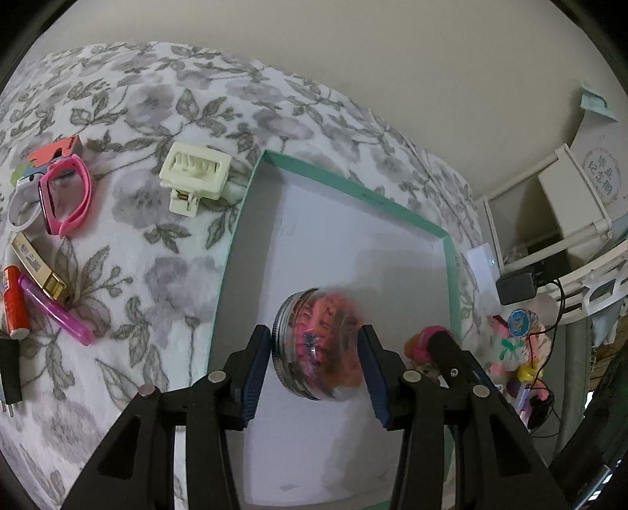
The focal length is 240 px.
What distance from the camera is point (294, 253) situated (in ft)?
0.63

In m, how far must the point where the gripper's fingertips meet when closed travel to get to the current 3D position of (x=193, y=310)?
0.08

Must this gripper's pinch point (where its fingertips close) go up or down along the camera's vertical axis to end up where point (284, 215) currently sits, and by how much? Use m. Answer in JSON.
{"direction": "up", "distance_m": 0.080}

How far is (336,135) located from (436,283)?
220 mm

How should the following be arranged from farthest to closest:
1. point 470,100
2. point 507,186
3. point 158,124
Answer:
point 507,186 → point 470,100 → point 158,124

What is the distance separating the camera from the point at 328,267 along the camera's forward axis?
7.96 inches

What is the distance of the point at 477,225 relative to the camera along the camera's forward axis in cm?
39.4

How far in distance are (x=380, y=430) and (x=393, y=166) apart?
1.046ft

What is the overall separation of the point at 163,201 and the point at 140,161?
54 millimetres

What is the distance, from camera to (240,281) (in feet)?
0.55

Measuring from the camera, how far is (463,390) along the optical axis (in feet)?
0.23

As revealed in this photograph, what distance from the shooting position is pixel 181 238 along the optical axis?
0.521 feet

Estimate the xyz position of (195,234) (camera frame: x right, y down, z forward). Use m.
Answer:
(-0.088, -0.027, 0.164)

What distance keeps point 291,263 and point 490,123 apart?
0.47 m

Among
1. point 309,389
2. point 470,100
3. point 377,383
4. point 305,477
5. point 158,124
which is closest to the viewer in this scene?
point 377,383

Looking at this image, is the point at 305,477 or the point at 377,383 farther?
the point at 305,477

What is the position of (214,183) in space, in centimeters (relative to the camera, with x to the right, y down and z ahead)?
(-7.2, -6.3, 15.7)

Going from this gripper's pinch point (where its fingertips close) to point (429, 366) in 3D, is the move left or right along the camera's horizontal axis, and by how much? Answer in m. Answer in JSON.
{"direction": "right", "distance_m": 0.082}

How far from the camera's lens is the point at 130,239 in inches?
5.50

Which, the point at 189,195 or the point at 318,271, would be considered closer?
the point at 189,195

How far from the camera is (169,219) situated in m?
0.16

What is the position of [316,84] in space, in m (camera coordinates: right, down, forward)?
(0.007, -0.297, 0.303)

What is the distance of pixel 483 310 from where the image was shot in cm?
31.1

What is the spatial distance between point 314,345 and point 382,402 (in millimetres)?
44

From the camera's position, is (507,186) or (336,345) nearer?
(336,345)

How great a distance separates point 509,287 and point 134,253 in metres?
0.45

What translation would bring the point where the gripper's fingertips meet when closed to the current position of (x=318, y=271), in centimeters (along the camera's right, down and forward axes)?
(0.5, -3.3, 6.6)
